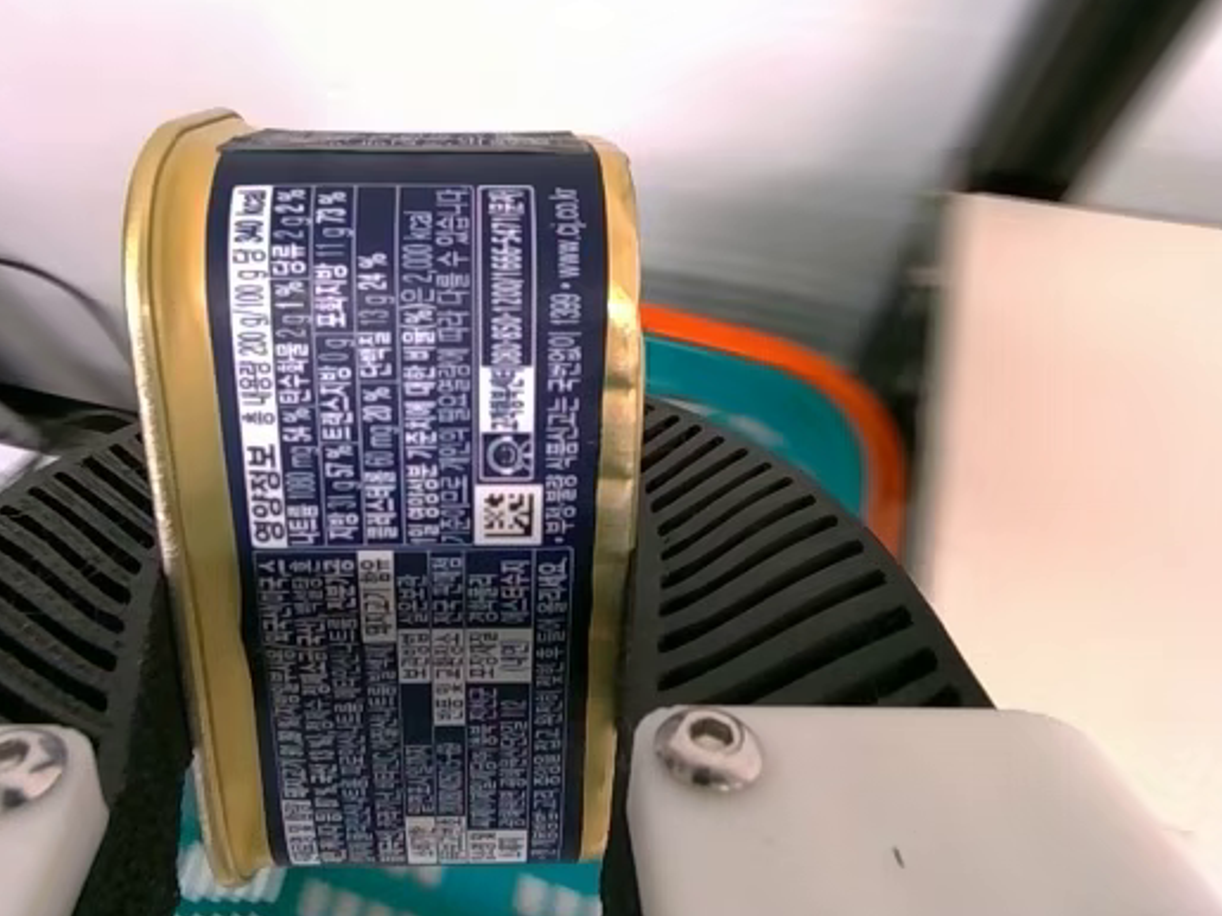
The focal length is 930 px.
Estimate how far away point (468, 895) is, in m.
0.487
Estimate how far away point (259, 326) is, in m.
0.089
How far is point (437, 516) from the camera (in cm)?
9.5
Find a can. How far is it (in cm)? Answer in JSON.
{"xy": [409, 506], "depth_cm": 9.4}
